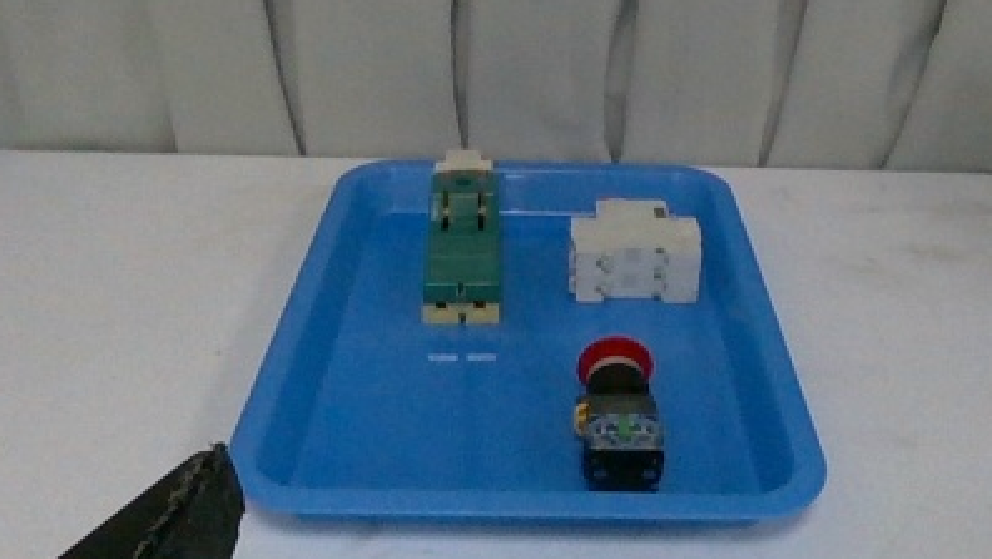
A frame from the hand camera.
Kindly provide the distance between the white terminal block at <635, 249> and the blue tray at <384, 412>. (Unit: cm)
17.3 cm
distance from camera to the blue tray at <384, 412> (cm)?
50.8 cm
Judging by the image, how wide do you think the white terminal block at <635, 249> is (cm)?
7.4 cm
